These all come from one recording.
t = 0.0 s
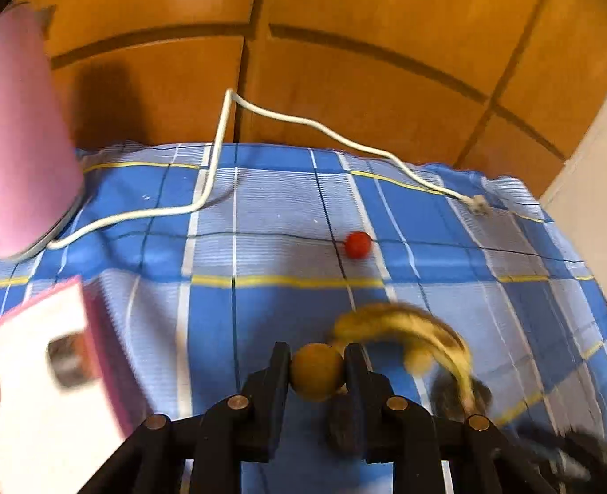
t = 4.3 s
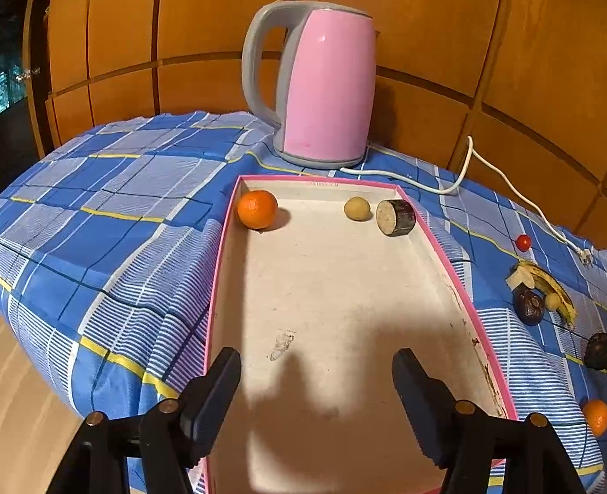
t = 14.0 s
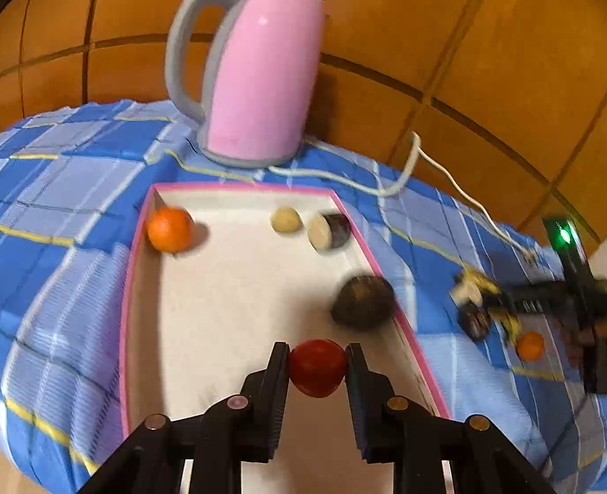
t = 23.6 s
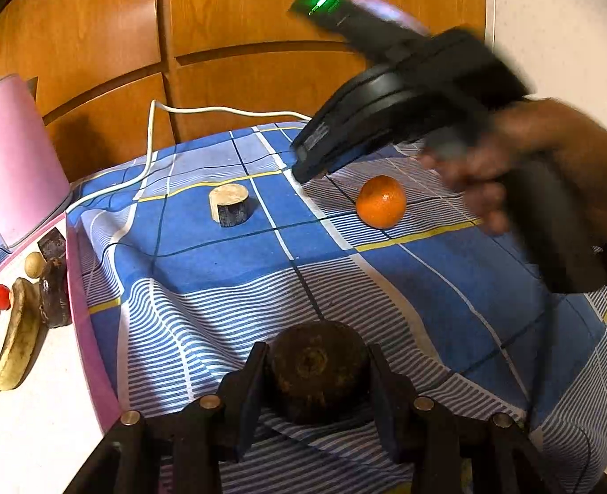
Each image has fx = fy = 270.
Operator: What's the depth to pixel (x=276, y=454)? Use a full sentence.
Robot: Pixel (x=276, y=454) sits 3.3 inches from the camera.
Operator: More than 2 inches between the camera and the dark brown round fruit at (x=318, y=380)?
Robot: yes
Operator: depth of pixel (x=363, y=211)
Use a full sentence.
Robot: Pixel (x=363, y=211) lies at roughly 8.0 inches from the camera.
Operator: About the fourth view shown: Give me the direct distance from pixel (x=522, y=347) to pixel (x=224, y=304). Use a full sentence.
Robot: Pixel (x=224, y=304) lies at a distance from pixel (x=522, y=347) of about 6.9 inches.
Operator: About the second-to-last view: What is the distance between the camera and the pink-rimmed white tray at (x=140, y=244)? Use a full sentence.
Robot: The range from the camera to the pink-rimmed white tray at (x=140, y=244) is 7.0 inches.
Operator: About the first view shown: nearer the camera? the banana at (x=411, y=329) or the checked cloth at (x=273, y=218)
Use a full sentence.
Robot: Of the banana at (x=411, y=329) and the checked cloth at (x=273, y=218), the camera is closer to the banana.
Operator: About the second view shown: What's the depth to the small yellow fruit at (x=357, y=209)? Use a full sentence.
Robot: The scene depth at the small yellow fruit at (x=357, y=209) is 11.1 inches.
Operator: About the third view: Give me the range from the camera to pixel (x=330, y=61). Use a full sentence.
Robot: The camera is separated from pixel (x=330, y=61) by 15.6 inches.
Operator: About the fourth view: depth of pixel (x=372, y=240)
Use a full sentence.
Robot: The z-distance from the camera to pixel (x=372, y=240) is 7.8 inches.
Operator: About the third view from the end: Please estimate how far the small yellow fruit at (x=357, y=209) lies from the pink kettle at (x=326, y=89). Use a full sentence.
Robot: The estimated distance from the pink kettle at (x=326, y=89) to the small yellow fruit at (x=357, y=209) is 6.6 inches.
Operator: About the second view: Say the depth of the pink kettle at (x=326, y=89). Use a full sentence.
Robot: The scene depth at the pink kettle at (x=326, y=89) is 12.2 inches.
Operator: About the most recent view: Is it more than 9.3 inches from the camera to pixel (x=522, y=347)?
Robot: no
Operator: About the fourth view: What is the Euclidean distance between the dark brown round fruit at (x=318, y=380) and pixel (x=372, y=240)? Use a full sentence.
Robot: A straight line from the dark brown round fruit at (x=318, y=380) to pixel (x=372, y=240) would be 5.0 inches long.
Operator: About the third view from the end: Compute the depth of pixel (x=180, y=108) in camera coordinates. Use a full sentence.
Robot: The distance between the lens and pixel (x=180, y=108) is 24.0 inches.
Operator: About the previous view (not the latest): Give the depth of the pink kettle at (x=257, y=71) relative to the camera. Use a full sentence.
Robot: The pink kettle at (x=257, y=71) lies at roughly 9.9 inches from the camera.
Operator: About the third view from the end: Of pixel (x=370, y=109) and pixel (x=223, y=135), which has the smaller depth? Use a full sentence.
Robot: Comparing how far pixel (x=370, y=109) and pixel (x=223, y=135) are from the camera, the nearer is pixel (x=370, y=109).
